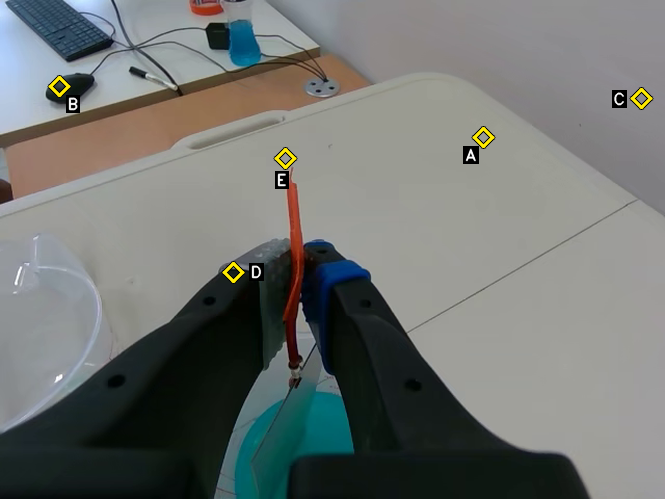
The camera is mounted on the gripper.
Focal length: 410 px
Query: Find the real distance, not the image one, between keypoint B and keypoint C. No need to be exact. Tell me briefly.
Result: About 0.95 m apart.
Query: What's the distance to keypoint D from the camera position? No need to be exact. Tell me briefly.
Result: 0.10 m.
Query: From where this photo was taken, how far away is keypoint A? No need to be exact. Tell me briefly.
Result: About 0.41 m from the camera.
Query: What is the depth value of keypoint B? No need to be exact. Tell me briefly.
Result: Close to 0.78 m.
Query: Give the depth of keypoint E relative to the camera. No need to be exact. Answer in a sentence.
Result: That's 0.38 m.
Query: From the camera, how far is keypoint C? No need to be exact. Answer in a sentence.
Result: It's 0.45 m away.
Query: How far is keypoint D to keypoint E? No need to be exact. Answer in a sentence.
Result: The distance is about 0.30 m.
